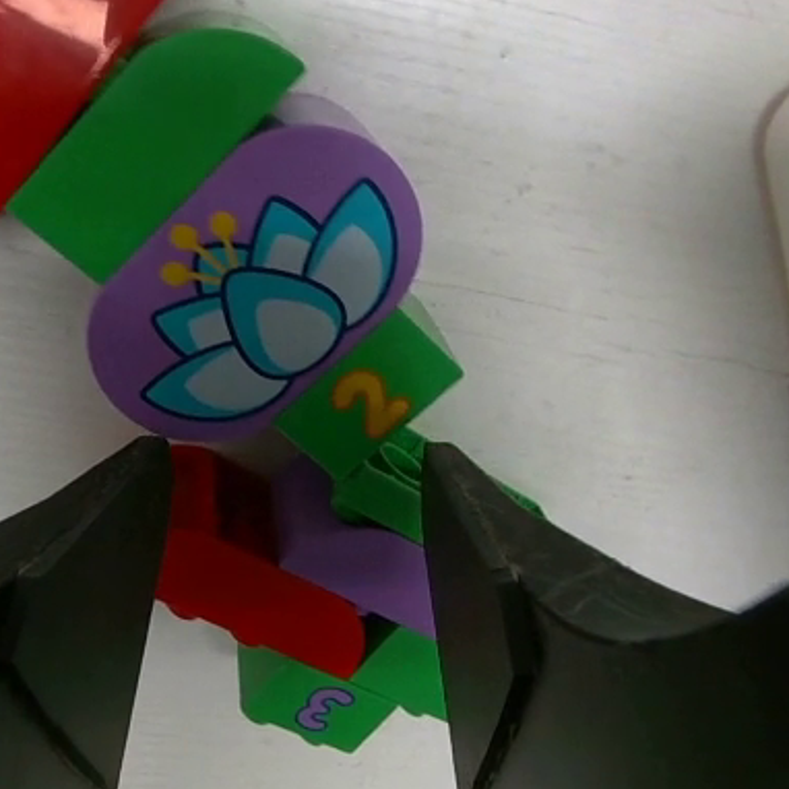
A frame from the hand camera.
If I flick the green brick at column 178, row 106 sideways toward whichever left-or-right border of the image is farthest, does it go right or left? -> right
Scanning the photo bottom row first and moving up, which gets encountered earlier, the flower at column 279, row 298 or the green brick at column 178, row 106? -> the flower
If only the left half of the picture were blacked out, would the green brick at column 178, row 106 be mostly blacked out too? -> yes
